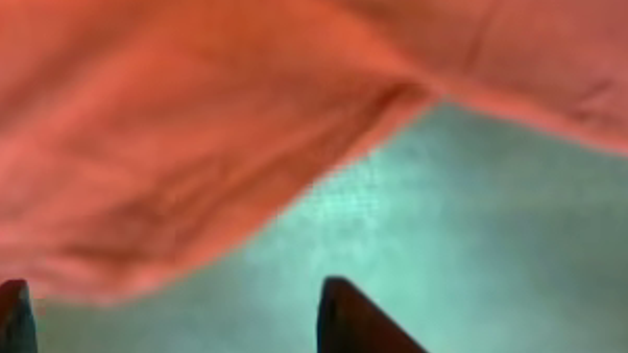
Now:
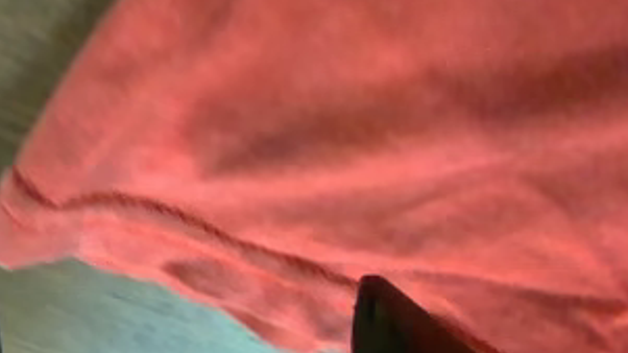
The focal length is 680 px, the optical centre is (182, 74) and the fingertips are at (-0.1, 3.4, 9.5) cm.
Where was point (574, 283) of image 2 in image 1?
[126, 193]
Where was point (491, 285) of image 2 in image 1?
[84, 216]
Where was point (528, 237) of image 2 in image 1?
[82, 179]
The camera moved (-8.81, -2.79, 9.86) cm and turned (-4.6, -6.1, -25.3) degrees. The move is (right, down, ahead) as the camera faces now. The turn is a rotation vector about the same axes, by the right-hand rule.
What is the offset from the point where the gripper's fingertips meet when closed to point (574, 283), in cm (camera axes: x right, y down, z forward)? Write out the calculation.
Match in image 1: (126, 193)
Lens distortion: small
With the camera's turn undone = (126, 193) rotated by (4.6, 6.1, 25.3) degrees = (163, 119)
Disparity in x = 163 - 574 = -411 px
Pixels from centre = 163 - 182 = -19 px
Depth = (focal length * move right - pixels from centre * move ahead) / disparity = (680 * (-8.81) - (-19) * 9.86) / (-411) = (-5990.8 - (-187.34)) / (-411) = -5803.46 / (-411) = 14.1 cm
Right of the camera = (x - centre x) * depth / focal length = (574 - 182) * 14.1 / 680 = 8.1 cm
Down from the camera = (y - centre y) * depth / focal length = (283 - 74) * 14.1 / 680 = 4.3 cm
From the fingertips = (right, down, depth) - fingertips = (8.1, 4.3, 14.1) - (-0.1, 3.4, 9.5) = (8.2, 0.9, 4.6) cm
If I closed now, would that point be between the fingertips? no
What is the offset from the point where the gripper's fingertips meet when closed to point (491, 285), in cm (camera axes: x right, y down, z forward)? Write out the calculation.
Match in image 1: (84, 216)
Lens distortion: small
With the camera's turn undone = (84, 216) rotated by (4.6, 6.1, 25.3) degrees = (117, 122)
Disparity in x = 117 - 491 = -374 px
Pixels from centre = 117 - 182 = -65 px
Depth = (focal length * move right - pixels from centre * move ahead) / disparity = (680 * (-8.81) - (-65) * 9.86) / (-374) = (-5990.8 - (-640.9)) / (-374) = -5349.9 / (-374) = 14.3 cm
Right of the camera = (x - centre x) * depth / focal length = (491 - 182) * 14.3 / 680 = 6.5 cm
Down from the camera = (y - centre y) * depth / focal length = (285 - 74) * 14.3 / 680 = 4.4 cm
From the fingertips = (right, down, depth) - fingertips = (6.5, 4.4, 14.3) - (-0.1, 3.4, 9.5) = (6.6, 1.0, 4.8) cm
If I closed now, would that point be between the fingertips? no
